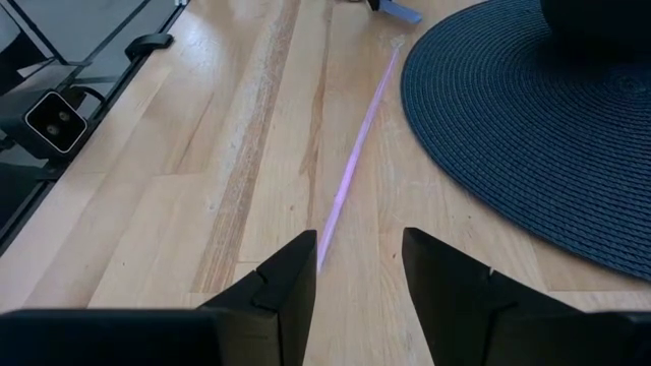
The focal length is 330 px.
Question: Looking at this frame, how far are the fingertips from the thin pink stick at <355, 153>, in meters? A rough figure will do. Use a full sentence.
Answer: Distance from the claw tips to the thin pink stick at <355, 153> is estimated at 0.17 m.

